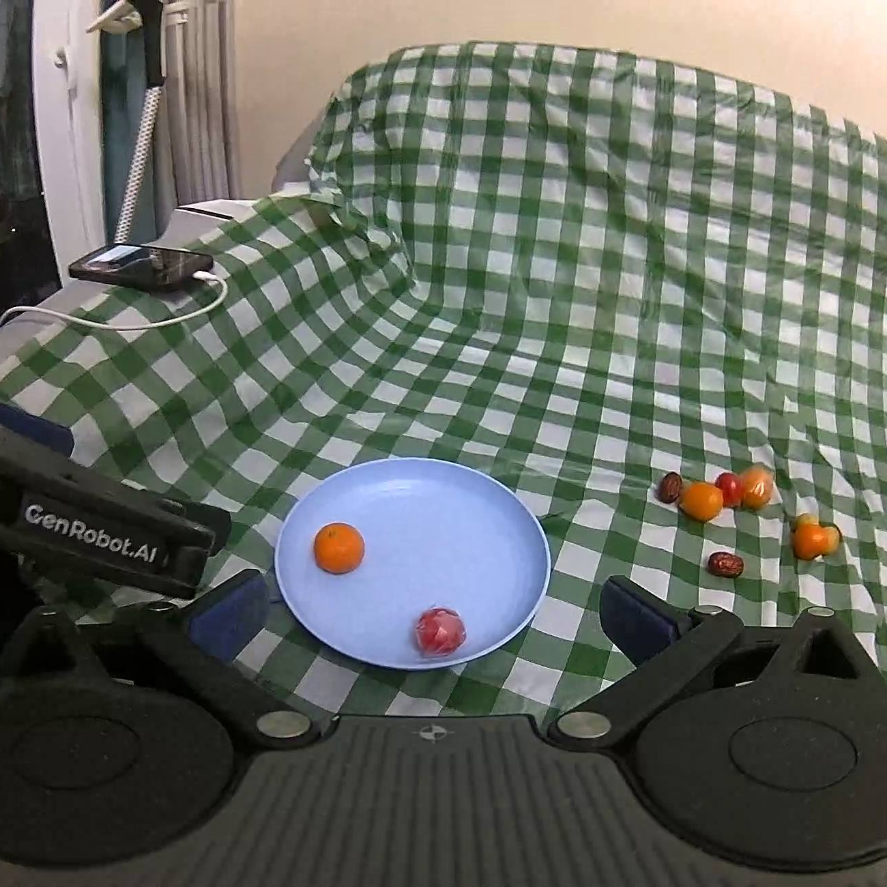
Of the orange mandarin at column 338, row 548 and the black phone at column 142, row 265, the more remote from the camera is the black phone.
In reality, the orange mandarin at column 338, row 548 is 3.8 centimetres wide.
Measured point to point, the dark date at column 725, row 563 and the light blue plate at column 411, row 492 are 27.8 centimetres apart.
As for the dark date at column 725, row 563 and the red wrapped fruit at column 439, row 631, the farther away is the dark date.
